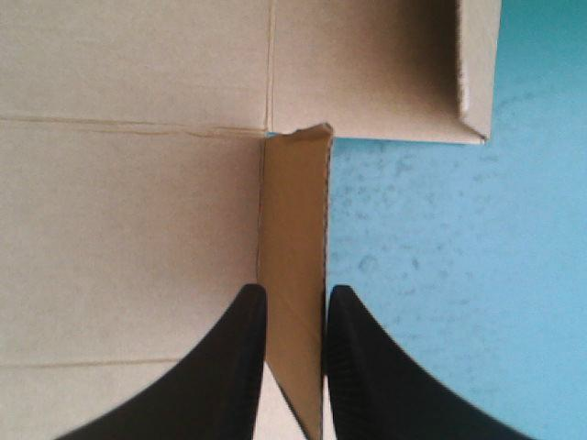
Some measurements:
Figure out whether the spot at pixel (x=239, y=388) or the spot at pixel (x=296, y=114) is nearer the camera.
The spot at pixel (x=239, y=388) is nearer the lens.
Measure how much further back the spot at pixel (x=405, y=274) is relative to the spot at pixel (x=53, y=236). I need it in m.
It's 0.037 meters farther away.
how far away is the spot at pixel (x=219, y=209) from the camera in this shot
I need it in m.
Somewhere near 0.194 meters.
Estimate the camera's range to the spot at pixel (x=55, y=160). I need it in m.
Depth: 0.177 meters.
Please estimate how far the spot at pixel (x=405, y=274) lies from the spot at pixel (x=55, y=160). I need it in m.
Looks like 0.160 meters.
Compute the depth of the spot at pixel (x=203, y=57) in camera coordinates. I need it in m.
0.186 meters.
